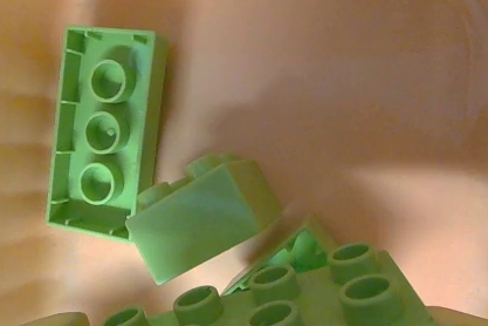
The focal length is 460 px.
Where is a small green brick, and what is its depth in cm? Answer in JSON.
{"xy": [186, 221], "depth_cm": 11.6}
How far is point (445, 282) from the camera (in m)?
0.130
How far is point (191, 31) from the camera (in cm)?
14.3
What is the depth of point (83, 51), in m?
0.143
